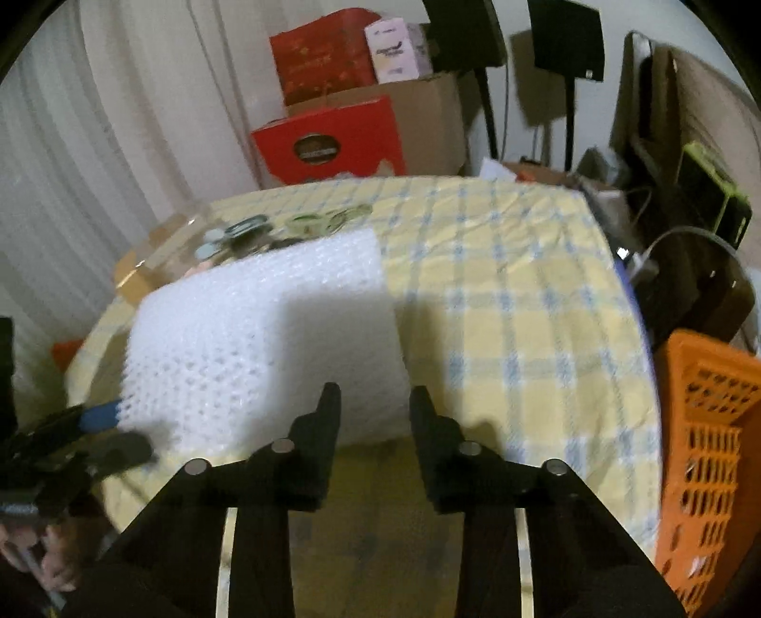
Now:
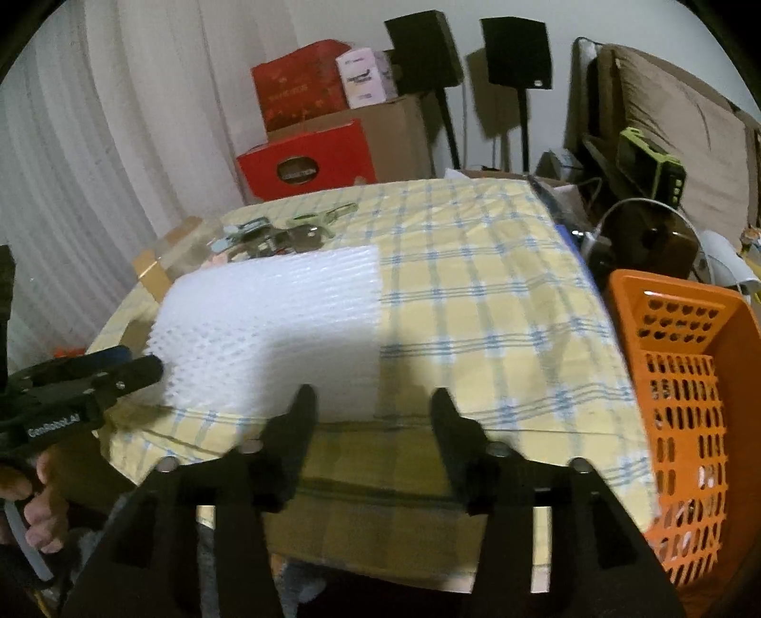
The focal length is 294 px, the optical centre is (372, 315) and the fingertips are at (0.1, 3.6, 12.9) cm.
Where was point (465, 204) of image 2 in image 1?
[508, 221]
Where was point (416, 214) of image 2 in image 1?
[444, 228]
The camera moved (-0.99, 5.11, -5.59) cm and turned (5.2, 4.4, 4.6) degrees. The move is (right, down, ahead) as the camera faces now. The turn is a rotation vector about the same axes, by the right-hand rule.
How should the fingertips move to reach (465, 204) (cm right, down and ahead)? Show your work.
Same point in image 1: (508, 221)
Lens distortion: significant, but it mostly cancels in the depth
With the camera's turn undone = (508, 221) rotated by (-5.2, -4.4, -4.6) degrees = (472, 243)
Shift in y = 243 − 204 = 39 px
Pixels from centre = 243 − 315 = -72 px
Depth = (focal length × move down − pixels from centre × move ahead) / shift = (294 × 5.11 − (-72) × (-5.59)) / 39 = (1502.34 − 402.48) / 39 = 1099.86 / 39 = 28.2 cm
Right of the camera ≈ 9.8 cm
Down from the camera ≈ -11.7 cm
Offset = (right, down, depth) − fingertips = (9.8, -11.7, 28.2) − (0.1, 3.6, 12.9) = (9.7, -15.3, 15.3) cm
Between the fingers? no
